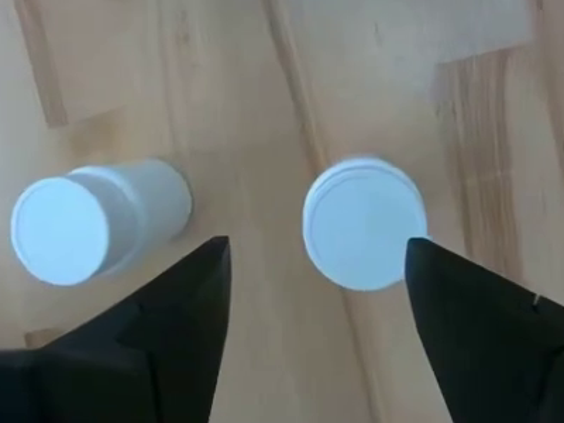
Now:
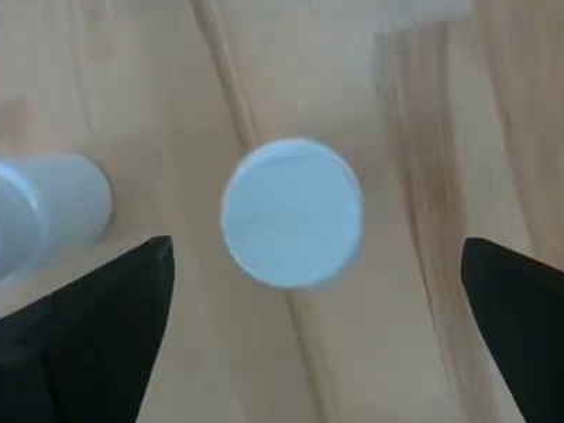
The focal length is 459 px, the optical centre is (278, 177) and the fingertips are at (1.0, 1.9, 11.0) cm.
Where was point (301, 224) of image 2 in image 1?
[372, 235]
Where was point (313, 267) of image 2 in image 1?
[380, 274]
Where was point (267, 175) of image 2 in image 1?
[344, 191]
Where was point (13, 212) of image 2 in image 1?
[121, 212]
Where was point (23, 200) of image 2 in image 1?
[128, 203]
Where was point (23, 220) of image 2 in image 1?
[127, 219]
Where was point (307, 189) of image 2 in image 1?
[379, 205]
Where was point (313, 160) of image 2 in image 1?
[382, 178]
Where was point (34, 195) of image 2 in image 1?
[135, 198]
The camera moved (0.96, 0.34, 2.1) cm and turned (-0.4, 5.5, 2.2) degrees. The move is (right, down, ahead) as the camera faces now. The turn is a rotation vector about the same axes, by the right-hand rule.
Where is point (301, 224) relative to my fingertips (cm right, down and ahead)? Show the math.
Match in image 1: (372, 235)
Lens distortion: small
Without the rotation = (372, 235) rotated by (0.4, -5.5, -2.2) degrees = (329, 228)
Disparity in x = 329 - 301 = 28 px
Pixels from centre = 329 - 278 = 51 px
Depth = (focal length * move right - pixels from centre * move ahead) / disparity = (459 * 0.96 - 51 * 2.1) / 28 = (440.64 - 107.1) / 28 = 333.54 / 28 = 11.9 cm
Right of the camera = (x - centre x) * depth / focal length = (301 - 278) * 11.9 / 459 = 0.6 cm
Down from the camera = (y - centre y) * depth / focal length = (224 - 177) * 11.9 / 459 = 1.2 cm
Offset = (right, down, depth) - fingertips = (0.6, 1.2, 11.9) - (1.0, 1.9, 11.0) = (-0.4, -0.7, 0.9) cm
Between the fingers? maybe
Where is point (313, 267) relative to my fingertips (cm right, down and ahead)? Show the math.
Match in image 1: (380, 274)
Lens distortion: small
Without the rotation = (380, 274) rotated by (0.4, -5.5, -2.2) degrees = (338, 266)
Disparity in x = 338 - 313 = 25 px
Pixels from centre = 338 - 278 = 60 px
Depth = (focal length * move right - pixels from centre * move ahead) / disparity = (459 * 0.96 - 60 * 2.1) / 25 = (440.64 - 126) / 25 = 314.64 / 25 = 12.6 cm
Right of the camera = (x - centre x) * depth / focal length = (313 - 278) * 12.6 / 459 = 1.0 cm
Down from the camera = (y - centre y) * depth / focal length = (267 - 177) * 12.6 / 459 = 2.5 cm
Offset = (right, down, depth) - fingertips = (1.0, 2.5, 12.6) - (1.0, 1.9, 11.0) = (0.0, 0.6, 1.6) cm
Between the fingers? maybe
